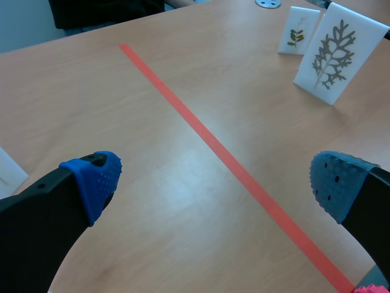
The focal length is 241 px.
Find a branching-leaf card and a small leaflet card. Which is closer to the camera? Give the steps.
Branching-leaf card: at (338, 51), depth ≈ 37.4 cm
Small leaflet card: at (298, 31), depth ≈ 49.3 cm
Depths: 37.4 < 49.3
Closer to the camera: branching-leaf card
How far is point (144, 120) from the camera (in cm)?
38.7
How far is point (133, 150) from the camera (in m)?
0.354
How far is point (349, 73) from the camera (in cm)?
38.1
